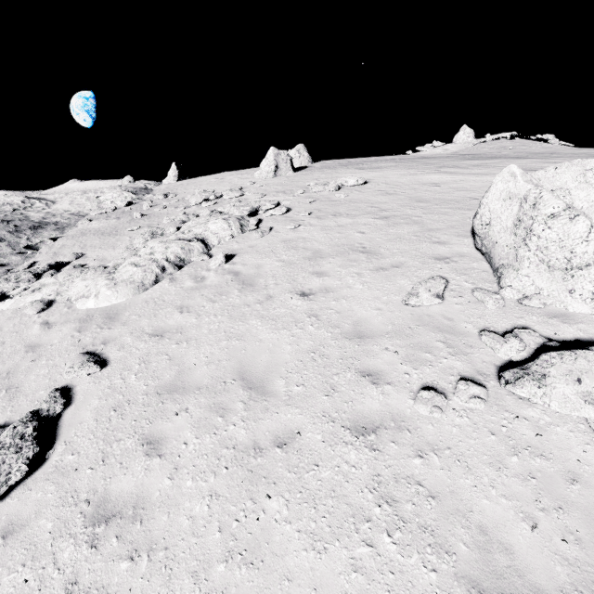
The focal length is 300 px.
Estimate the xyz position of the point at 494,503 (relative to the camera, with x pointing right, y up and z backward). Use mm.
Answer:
(2555, -2675, -3848)

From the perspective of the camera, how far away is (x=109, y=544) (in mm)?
4121

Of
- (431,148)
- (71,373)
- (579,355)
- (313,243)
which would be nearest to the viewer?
(579,355)

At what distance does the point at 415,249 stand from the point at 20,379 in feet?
37.5

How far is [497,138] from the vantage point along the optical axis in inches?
1706

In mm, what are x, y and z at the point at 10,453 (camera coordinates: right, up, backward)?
(-5046, -2756, -5234)

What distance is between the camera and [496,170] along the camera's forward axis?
17453 millimetres

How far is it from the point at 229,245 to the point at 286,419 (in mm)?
8796

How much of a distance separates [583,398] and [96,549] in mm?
7221

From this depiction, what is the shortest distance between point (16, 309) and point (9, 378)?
433 centimetres

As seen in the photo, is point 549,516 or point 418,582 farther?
point 549,516

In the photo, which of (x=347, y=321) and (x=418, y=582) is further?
(x=347, y=321)

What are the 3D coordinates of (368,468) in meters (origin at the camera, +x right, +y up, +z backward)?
(1.05, -2.54, -4.41)

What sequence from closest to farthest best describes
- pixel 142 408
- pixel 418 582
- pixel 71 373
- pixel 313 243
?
pixel 418 582 → pixel 142 408 → pixel 71 373 → pixel 313 243

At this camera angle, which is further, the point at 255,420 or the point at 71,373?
the point at 71,373

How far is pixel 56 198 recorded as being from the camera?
2427cm

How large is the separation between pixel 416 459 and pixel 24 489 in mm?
6365

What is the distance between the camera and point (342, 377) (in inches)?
230

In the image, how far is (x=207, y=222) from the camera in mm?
13781

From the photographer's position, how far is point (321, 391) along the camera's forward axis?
5.64 m

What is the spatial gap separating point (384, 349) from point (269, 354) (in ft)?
8.21

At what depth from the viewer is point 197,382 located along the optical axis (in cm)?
630

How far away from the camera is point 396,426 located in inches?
191
